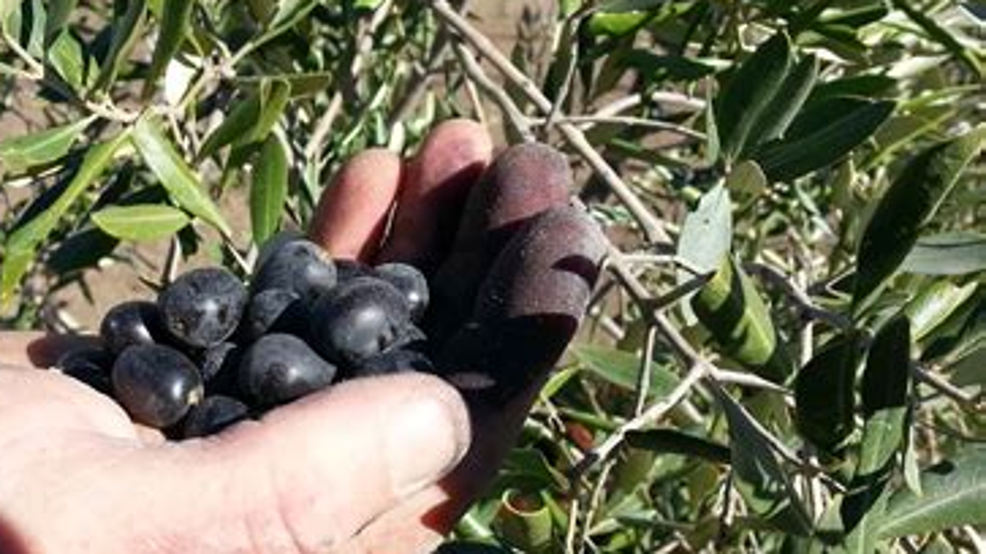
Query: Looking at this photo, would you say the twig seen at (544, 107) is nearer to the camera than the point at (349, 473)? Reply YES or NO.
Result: NO
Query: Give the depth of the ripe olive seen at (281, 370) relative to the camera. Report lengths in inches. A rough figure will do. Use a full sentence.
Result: Relative to the camera, the ripe olive seen at (281, 370) sits at a depth of 20 inches.
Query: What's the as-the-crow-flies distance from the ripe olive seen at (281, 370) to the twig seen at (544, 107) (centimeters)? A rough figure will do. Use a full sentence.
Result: The actual distance between the ripe olive seen at (281, 370) and the twig seen at (544, 107) is close to 8 centimeters.
